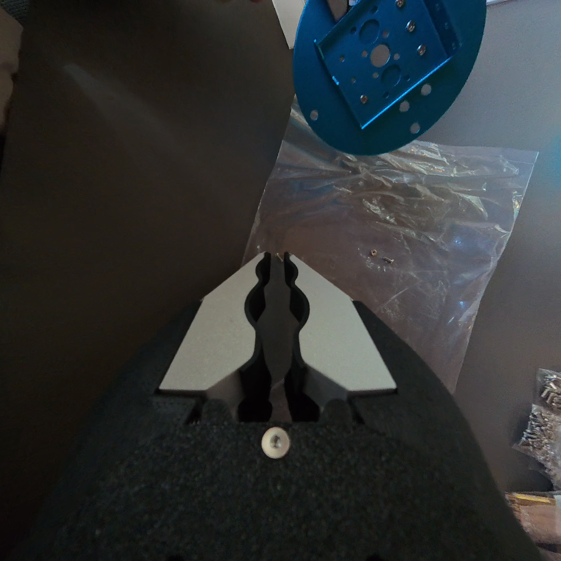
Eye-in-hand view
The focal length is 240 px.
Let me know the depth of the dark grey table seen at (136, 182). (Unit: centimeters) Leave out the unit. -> 14.8
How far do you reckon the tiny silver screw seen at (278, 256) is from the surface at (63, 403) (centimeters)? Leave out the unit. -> 15.7
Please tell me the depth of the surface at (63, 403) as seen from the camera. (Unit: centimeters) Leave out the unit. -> 14.0
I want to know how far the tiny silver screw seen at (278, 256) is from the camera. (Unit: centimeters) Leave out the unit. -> 16.1
